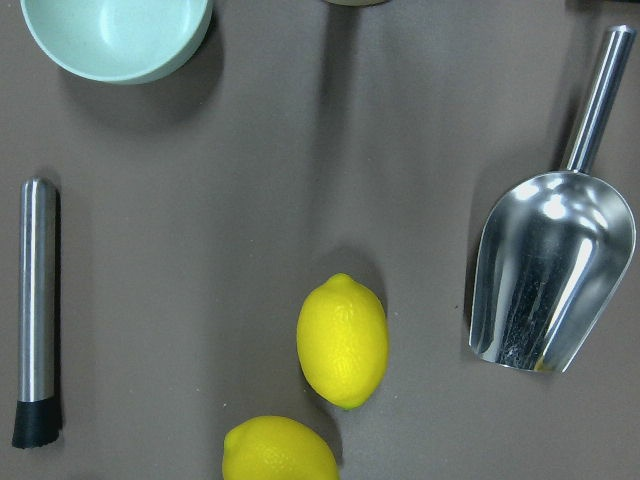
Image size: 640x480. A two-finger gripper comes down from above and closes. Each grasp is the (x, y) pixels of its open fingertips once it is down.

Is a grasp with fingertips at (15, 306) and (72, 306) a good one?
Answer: Yes

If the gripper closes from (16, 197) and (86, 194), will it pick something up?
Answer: No

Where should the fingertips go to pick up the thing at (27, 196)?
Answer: [[15, 312], [72, 309]]

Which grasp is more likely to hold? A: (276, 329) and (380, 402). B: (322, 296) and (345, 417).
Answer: A

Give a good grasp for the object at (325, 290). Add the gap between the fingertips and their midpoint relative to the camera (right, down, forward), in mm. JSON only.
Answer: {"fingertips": [[283, 327], [403, 346]], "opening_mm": 86, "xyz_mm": [15, 70, 329]}

